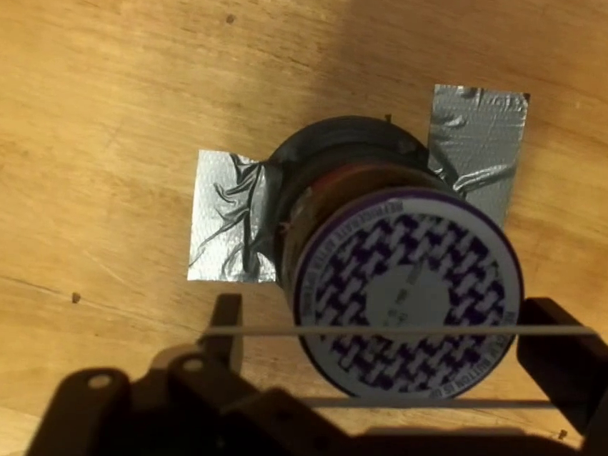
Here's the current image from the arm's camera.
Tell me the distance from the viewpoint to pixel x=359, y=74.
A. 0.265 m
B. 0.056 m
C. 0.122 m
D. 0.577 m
A
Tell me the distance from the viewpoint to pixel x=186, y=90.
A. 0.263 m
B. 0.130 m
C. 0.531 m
A
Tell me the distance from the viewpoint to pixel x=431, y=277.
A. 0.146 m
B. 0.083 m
A
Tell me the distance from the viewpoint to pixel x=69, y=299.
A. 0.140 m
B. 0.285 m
B
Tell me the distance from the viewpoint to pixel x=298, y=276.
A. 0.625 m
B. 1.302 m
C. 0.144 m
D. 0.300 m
C
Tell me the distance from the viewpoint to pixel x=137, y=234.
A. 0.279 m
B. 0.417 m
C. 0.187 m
A
